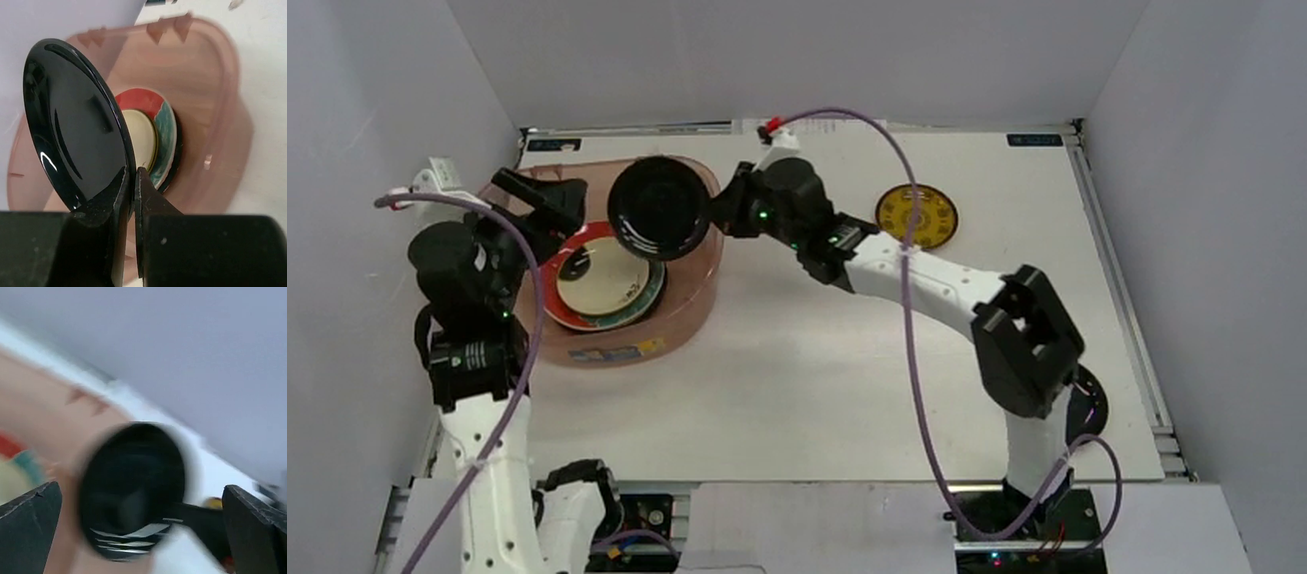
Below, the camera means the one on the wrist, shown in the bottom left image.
Would moving the gripper 200 millimeters in its pointing direction leave it still before the black plate at (132, 488)? no
Right or left: which way to slide the gripper toward the black plate at (132, 488)? Tell me briefly. The black plate at (132, 488)? left.
